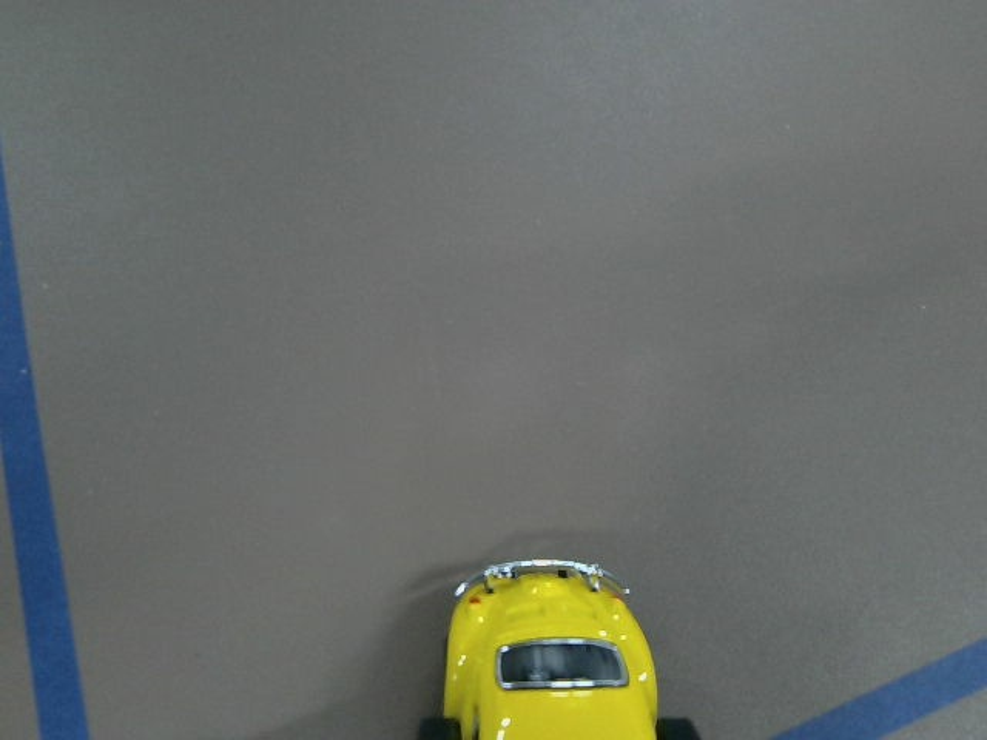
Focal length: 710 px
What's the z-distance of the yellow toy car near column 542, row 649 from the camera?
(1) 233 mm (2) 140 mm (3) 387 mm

(2)

